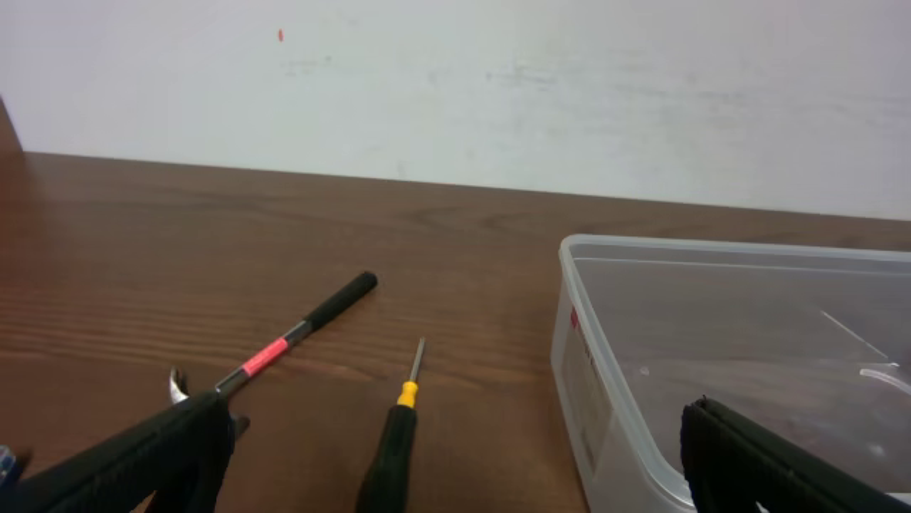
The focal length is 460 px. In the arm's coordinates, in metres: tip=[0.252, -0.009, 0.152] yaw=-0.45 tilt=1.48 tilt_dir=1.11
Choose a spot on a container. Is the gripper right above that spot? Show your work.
Container: pixel (763, 327)
Going straight down, the gripper lands: below the picture
Gap right in the picture ≈ 0.250 m
Gap up in the picture ≈ 0.213 m
Picture right, in the arm's axes = (cos(yaw), sin(yaw)) = (cos(-0.45), sin(-0.45)) = (0.900, -0.435)
Picture up, in the arm's axes = (-sin(yaw), cos(yaw)) = (0.435, 0.900)
Move = gap right × picture right + gap up × picture up = 0.250 × (0.900, -0.435) + 0.213 × (0.435, 0.900) = (0.318, 0.083) m
Goal = tip + move = (0.252, -0.009) + (0.318, 0.083) = (0.570, 0.074) m
Distance to move = √(0.318² + 0.083²) = 0.329 m
Lined up (within 0.02 m)? 0.329 ≥ 0.02, so no
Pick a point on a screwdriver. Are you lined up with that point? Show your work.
Screwdriver: pixel (385, 486)
Going straight down, the gripper lands: below the picture
Gap right in the picture ≈ -0.025 m
Gap up in the picture ≈ 0.082 m
Picture right, in the arm's axes = (cos(yaw), sin(yaw)) = (cos(-0.45), sin(-0.45)) = (0.900, -0.435)
Picture up, in the arm's axes = (-sin(yaw), cos(yaw)) = (0.435, 0.900)
Move = gap right × picture right + gap up × picture up = -0.025 × (0.900, -0.435) + 0.082 × (0.435, 0.900) = (0.013, 0.085) m
Goal = tip + move = (0.252, -0.009) + (0.013, 0.085) = (0.265, 0.076) m
Distance to move = √(0.013² + 0.085²) = 0.086 m
Lined up (within 0.02 m)? 0.086 ≥ 0.02, so no
